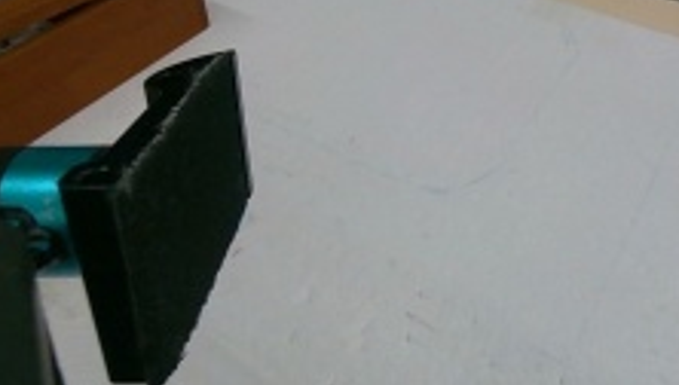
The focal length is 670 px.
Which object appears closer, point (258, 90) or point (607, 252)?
point (607, 252)

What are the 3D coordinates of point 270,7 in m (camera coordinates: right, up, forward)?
(-0.047, 0.128, 0.456)

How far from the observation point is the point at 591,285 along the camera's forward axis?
28.0 cm

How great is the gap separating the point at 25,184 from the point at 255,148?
0.27 metres

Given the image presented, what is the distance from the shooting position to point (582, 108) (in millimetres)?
358

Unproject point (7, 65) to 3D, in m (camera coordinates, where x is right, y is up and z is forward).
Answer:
(-0.162, 0.064, 0.344)

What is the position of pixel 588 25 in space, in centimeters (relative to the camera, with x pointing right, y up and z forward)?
(16.4, 10.9, 41.4)

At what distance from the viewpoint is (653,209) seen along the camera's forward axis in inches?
12.01

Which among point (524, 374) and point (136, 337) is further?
point (524, 374)

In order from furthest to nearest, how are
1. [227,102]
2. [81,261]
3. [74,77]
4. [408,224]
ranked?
1. [74,77]
2. [408,224]
3. [227,102]
4. [81,261]

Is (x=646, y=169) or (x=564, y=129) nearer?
(x=646, y=169)

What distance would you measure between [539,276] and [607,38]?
19.9cm

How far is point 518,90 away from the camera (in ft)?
1.23

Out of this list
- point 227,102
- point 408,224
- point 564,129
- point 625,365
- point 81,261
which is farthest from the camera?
point 564,129

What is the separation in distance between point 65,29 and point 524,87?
25.3cm

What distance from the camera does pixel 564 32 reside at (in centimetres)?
41.1

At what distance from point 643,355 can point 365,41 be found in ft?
0.83

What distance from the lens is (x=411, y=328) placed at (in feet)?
0.91

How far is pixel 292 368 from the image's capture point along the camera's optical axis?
269mm

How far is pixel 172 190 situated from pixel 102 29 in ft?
1.06

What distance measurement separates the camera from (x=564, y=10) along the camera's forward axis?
427mm

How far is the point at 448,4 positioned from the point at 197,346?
0.28m

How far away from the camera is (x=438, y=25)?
1.400 ft
